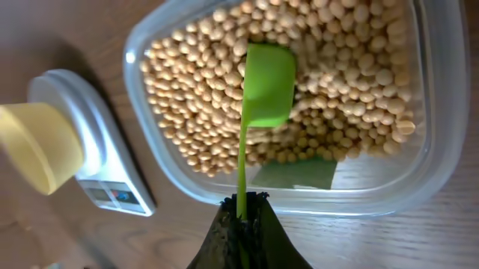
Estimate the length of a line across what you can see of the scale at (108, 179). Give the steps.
Physical size ≈ 21.7 cm
Opposite edges: (48, 71), (135, 214)
Size in pixels = sqrt((135 - 48)^2 + (214 - 71)^2) = 167 px
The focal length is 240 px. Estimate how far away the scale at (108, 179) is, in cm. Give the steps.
Depth = focal length * physical size / size in pixels = 240 * 21.7 / 167 = 31.2 cm
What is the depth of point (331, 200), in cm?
11.7
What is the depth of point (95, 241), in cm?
54.7
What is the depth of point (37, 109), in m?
0.275
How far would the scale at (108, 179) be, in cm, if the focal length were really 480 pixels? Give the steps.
Depth = focal length * physical size / size in pixels = 480 * 21.7 / 167 = 62.4 cm
